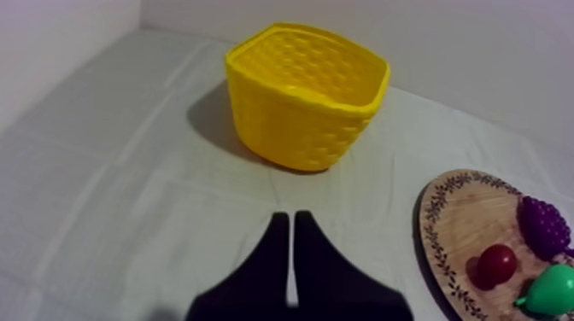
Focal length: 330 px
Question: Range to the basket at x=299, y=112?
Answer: ~355 mm

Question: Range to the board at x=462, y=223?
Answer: ~407 mm

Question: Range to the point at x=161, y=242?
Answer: ~312 mm

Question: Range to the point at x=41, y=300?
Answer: ~224 mm

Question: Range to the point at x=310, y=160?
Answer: ~412 mm

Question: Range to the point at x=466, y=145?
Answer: ~590 mm

